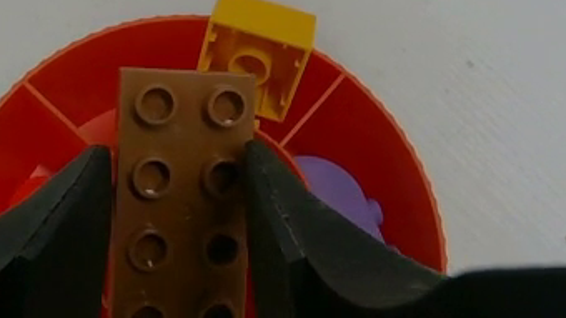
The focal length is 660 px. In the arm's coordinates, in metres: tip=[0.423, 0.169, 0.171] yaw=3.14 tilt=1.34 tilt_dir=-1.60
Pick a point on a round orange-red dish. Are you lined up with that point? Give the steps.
Round orange-red dish: pixel (17, 152)
Where the gripper would land if it went straight down: (178, 158)
Offset right in the picture ~ -0.049 m
Offset up in the picture ~ 0.024 m
Picture right, in the arm's axes = (cos(yaw), sin(yaw)) = (cos(3.14), sin(3.14)) = (-1.000, 0.002)
Picture up, in the arm's axes = (-sin(yaw), cos(yaw)) = (-0.002, -1.000)
Move = offset right * picture right + offset up * picture up = -0.049 * (-1.000, 0.002) + 0.024 * (-0.002, -1.000) = (0.049, -0.024) m
Target = tip + move = (0.423, 0.169) + (0.049, -0.024) = (0.472, 0.145) m
Length of the move = sqrt(0.049**2 + (-0.024)**2) = 0.055 m
Lined up (within 0.02 m)? 0.055 >= 0.02, so no
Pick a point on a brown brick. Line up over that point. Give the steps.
Brown brick: pixel (183, 202)
Where the gripper would land if it went straight down: (178, 158)
Offset right in the picture ~ 0.001 m
Offset up in the picture ~ -0.011 m
Picture right, in the arm's axes = (cos(yaw), sin(yaw)) = (cos(3.14), sin(3.14)) = (-1.000, 0.002)
Picture up, in the arm's axes = (-sin(yaw), cos(yaw)) = (-0.002, -1.000)
Move = offset right * picture right + offset up * picture up = 0.001 * (-1.000, 0.002) + (-0.011) * (-0.002, -1.000) = (-0.001, 0.011) m
Target = tip + move = (0.423, 0.169) + (-0.001, 0.011) = (0.422, 0.180) m
Length of the move = sqrt((-0.001)**2 + 0.011**2) = 0.011 m
Lined up before the move (within 0.02 m)? 0.011 < 0.02, so yes
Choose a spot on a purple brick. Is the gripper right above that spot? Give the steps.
Purple brick: pixel (350, 197)
Where the gripper would land if it went straight down: (178, 158)
Offset right in the picture ~ 0.056 m
Offset up in the picture ~ 0.007 m (as if seen from straight overhead; perspective puts the point's pixel below the landing spot)
Picture right, in the arm's axes = (cos(yaw), sin(yaw)) = (cos(3.14), sin(3.14)) = (-1.000, 0.002)
Picture up, in the arm's axes = (-sin(yaw), cos(yaw)) = (-0.002, -1.000)
Move = offset right * picture right + offset up * picture up = 0.056 * (-1.000, 0.002) + 0.007 * (-0.002, -1.000) = (-0.056, -0.007) m
Target = tip + move = (0.423, 0.169) + (-0.056, -0.007) = (0.367, 0.162) m
Length of the move = sqrt((-0.056)**2 + (-0.007)**2) = 0.056 m
Lined up (within 0.02 m)? 0.056 >= 0.02, so no
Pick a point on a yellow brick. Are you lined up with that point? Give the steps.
Yellow brick: pixel (258, 49)
Where the gripper would land if it went straight down: (178, 158)
Offset right in the picture ~ 0.026 m
Offset up in the picture ~ 0.047 m
Picture right, in the arm's axes = (cos(yaw), sin(yaw)) = (cos(3.14), sin(3.14)) = (-1.000, 0.002)
Picture up, in the arm's axes = (-sin(yaw), cos(yaw)) = (-0.002, -1.000)
Move = offset right * picture right + offset up * picture up = 0.026 * (-1.000, 0.002) + 0.047 * (-0.002, -1.000) = (-0.026, -0.047) m
Target = tip + move = (0.423, 0.169) + (-0.026, -0.047) = (0.397, 0.122) m
Length of the move = sqrt((-0.026)**2 + (-0.047)**2) = 0.054 m
Lined up (within 0.02 m)? 0.054 >= 0.02, so no
